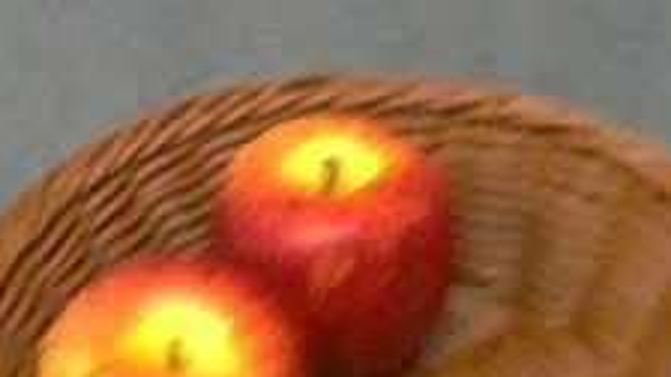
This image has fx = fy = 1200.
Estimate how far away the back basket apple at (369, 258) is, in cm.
33.2
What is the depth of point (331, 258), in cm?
30.7
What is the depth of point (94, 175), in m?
0.350
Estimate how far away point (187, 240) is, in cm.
36.9
